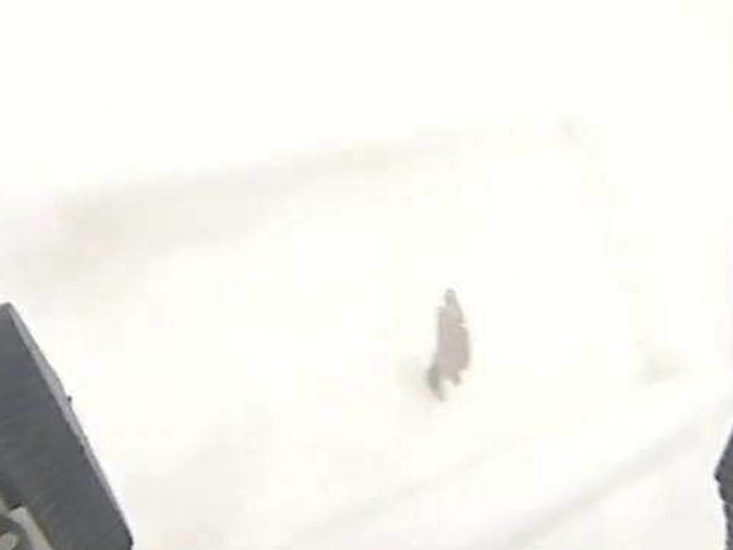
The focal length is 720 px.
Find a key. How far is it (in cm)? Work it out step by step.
Location: (446, 365)
Edge pixels: (442, 398), (459, 303)
Apparent span = √((459 − 442)² + (398 − 303)²) = 97 px
Physical span ≈ 3.7 cm
Depth = focal length × physical span / apparent span = 720 × 3.7 / 97 = 27.5 cm
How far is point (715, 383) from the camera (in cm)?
35.4
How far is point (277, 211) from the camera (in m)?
0.25
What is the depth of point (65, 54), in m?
0.23
